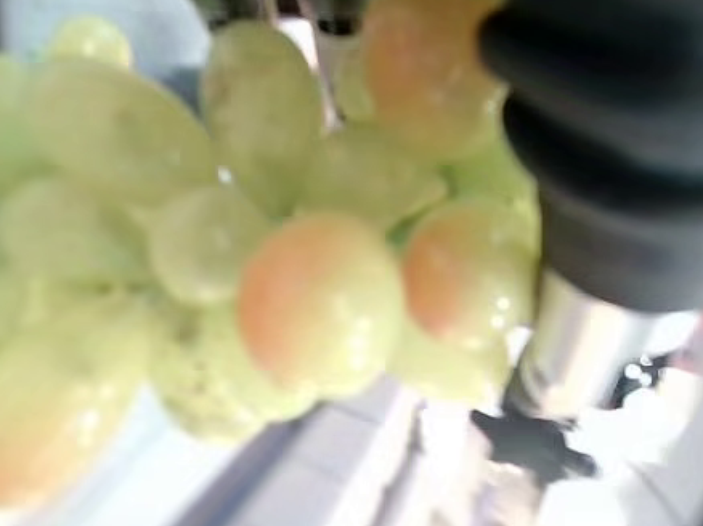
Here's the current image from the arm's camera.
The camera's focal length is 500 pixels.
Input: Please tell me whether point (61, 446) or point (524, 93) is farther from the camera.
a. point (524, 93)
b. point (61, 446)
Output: b
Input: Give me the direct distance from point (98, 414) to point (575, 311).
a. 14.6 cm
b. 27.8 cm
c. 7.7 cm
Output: c
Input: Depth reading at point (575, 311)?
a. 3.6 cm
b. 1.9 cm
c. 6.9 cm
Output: c
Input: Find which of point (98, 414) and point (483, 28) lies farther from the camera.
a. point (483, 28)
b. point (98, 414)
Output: b
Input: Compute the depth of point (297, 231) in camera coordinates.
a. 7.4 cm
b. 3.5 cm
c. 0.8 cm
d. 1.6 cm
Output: a
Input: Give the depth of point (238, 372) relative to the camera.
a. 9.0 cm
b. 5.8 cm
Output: a
